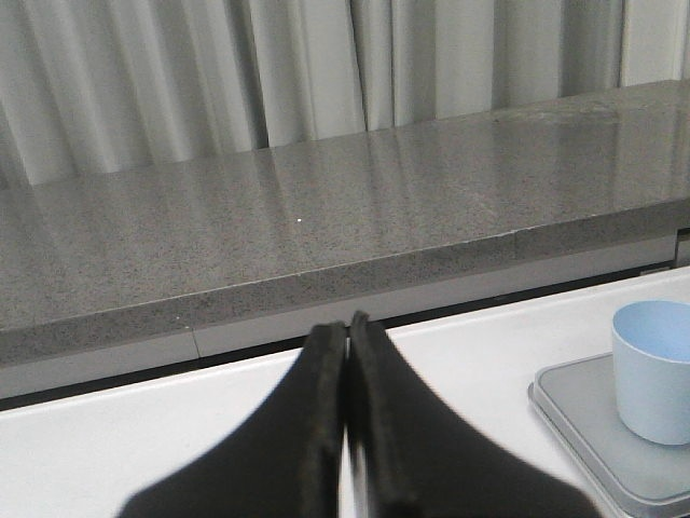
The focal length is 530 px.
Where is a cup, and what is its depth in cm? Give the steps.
Location: (650, 328)
Endpoints: (651, 300), (651, 440)
Span in pixels = 440 - 300 = 140 px
Physical span ~ 10.0 cm
Depth = focal length * physical span / span in pixels = 530 * 10.0 / 140 = 37.9 cm
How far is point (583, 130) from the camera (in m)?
0.950
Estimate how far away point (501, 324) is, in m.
0.604
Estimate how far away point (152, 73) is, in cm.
105.6
